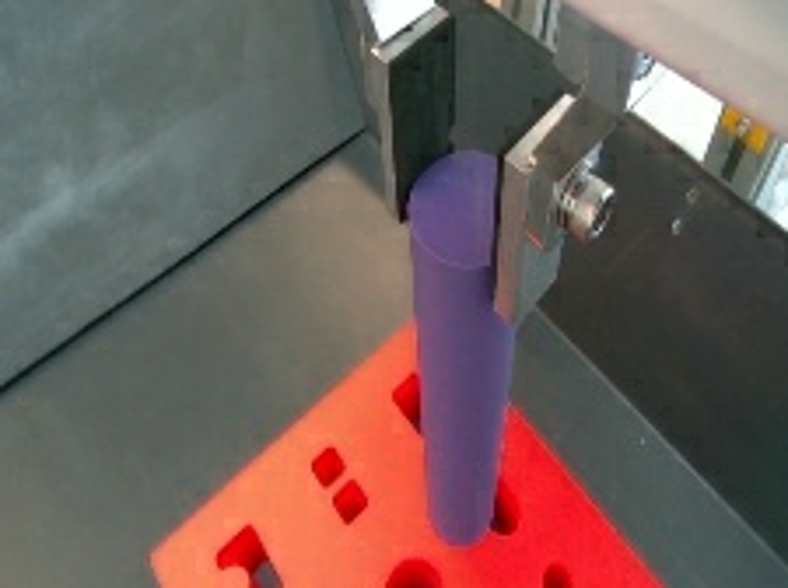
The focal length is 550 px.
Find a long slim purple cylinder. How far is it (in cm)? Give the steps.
Position in the image: (464, 351)
Edges: (417, 351), (511, 345)
Apparent size = sqrt((511 - 417)**2 + (351 - 345)**2) = 94 px
Actual size ~ 3.0 cm
Distance = focal length * actual size / apparent size = 550 * 3.0 / 94 = 17.6 cm
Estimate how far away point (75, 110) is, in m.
0.46
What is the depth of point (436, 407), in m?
0.19
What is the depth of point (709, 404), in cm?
39.4
